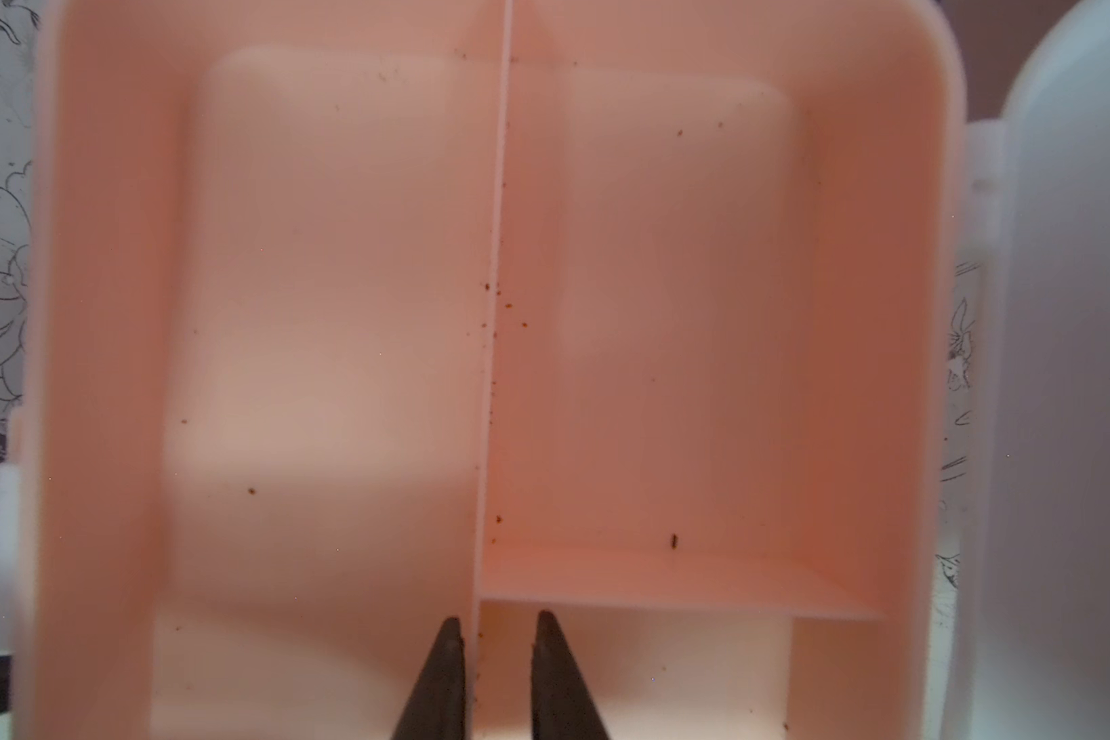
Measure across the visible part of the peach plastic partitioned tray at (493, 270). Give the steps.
True size ≈ 16.5 cm
Opposite edges: (27, 390), (939, 390)
Size in pixels = 939 - 27 = 912 px
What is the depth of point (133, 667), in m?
0.10
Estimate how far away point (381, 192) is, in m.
0.10
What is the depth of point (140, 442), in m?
0.10
